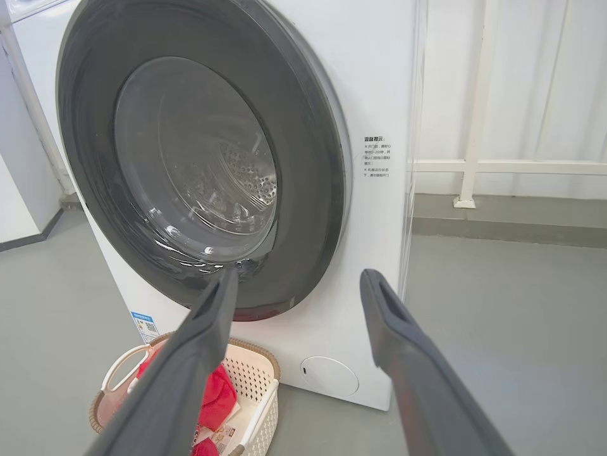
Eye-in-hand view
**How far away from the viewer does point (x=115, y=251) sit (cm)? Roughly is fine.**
57

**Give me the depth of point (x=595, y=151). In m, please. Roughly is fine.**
0.88

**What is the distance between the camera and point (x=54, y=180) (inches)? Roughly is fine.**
60

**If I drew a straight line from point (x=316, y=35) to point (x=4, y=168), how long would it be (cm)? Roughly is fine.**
149

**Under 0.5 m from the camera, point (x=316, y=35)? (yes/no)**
Yes

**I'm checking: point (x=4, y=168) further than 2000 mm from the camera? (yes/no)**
No

